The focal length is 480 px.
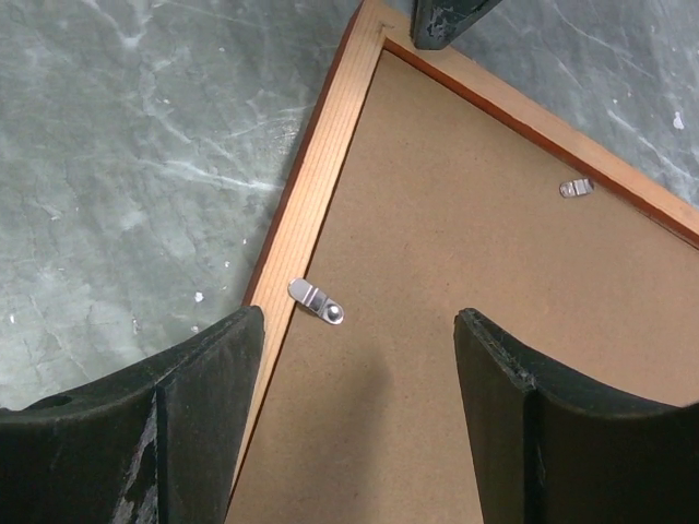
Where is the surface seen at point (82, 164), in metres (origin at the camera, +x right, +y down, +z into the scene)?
(-0.088, -0.032, 0.161)

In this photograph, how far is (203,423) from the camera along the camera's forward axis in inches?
3.97

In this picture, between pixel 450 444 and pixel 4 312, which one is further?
pixel 450 444

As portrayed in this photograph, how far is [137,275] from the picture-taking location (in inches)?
6.43

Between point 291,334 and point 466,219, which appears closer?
point 291,334

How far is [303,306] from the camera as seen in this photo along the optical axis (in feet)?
0.56

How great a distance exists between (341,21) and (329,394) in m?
0.16

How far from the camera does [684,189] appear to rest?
11.45 inches

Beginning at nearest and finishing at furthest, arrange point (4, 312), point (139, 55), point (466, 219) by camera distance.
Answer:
point (4, 312), point (139, 55), point (466, 219)

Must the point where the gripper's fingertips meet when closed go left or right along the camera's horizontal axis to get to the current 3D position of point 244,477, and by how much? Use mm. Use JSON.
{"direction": "left", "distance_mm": 37}

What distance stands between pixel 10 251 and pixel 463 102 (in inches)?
7.11

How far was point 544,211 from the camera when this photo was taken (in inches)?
8.74

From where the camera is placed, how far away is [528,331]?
21.0 cm

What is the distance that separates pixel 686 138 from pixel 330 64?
9.87 inches

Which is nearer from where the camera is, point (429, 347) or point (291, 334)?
point (291, 334)

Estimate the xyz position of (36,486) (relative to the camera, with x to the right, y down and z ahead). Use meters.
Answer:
(-0.036, 0.026, 0.056)

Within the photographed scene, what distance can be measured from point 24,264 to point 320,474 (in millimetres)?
117

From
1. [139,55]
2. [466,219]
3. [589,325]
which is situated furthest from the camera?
[589,325]

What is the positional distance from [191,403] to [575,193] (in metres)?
0.21

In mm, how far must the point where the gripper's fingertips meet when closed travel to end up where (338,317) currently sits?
25

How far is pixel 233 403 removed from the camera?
4.76 inches

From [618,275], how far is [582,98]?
10.4cm

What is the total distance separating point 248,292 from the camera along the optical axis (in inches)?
6.74

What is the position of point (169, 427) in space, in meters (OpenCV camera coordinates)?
(-0.031, 0.029, 0.085)

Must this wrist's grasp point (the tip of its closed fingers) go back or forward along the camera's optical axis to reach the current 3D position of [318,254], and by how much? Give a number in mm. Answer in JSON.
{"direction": "forward", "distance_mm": 24}

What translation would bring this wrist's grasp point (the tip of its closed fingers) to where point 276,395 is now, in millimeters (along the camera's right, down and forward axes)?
(-27, 27, 13)

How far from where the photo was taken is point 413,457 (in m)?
0.18
